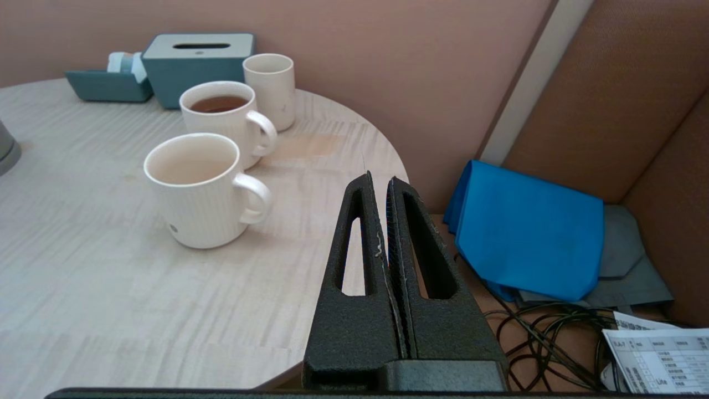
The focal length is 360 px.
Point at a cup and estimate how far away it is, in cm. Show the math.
Location: (200, 192)
Edges: (162, 216), (241, 161)
Apparent span = √((241 − 162)² + (216 − 161)²) = 96 px
Physical span ≈ 9.1 cm
Distance from the camera = focal length × physical span / apparent span = 360 × 9.1 / 96 = 34.1 cm
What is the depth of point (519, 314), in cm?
63.1
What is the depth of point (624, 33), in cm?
55.3
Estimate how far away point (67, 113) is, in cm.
54.6
